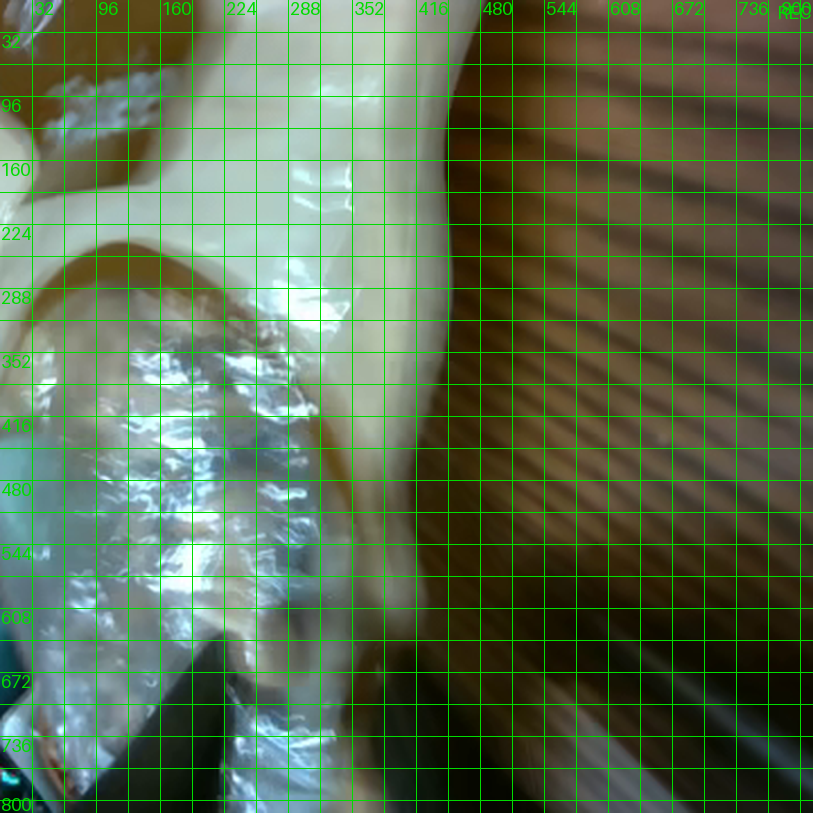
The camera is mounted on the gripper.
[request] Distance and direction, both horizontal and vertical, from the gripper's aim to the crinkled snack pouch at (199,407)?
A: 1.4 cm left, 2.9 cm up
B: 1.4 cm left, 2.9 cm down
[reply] A
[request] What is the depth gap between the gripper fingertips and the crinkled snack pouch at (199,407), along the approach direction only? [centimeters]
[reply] 1.8 cm
